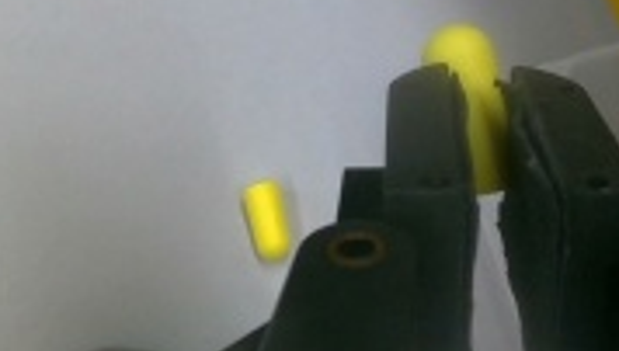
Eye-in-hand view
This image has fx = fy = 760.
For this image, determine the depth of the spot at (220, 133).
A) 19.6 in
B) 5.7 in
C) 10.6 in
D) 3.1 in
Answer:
C) 10.6 in
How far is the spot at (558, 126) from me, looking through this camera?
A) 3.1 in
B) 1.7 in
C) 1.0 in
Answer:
A) 3.1 in
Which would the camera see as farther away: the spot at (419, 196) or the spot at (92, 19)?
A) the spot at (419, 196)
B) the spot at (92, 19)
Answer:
B) the spot at (92, 19)
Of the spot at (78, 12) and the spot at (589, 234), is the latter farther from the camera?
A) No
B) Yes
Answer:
A) No
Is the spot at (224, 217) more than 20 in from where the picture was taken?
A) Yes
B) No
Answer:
B) No
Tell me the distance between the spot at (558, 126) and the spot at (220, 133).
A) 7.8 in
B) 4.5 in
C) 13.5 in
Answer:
A) 7.8 in
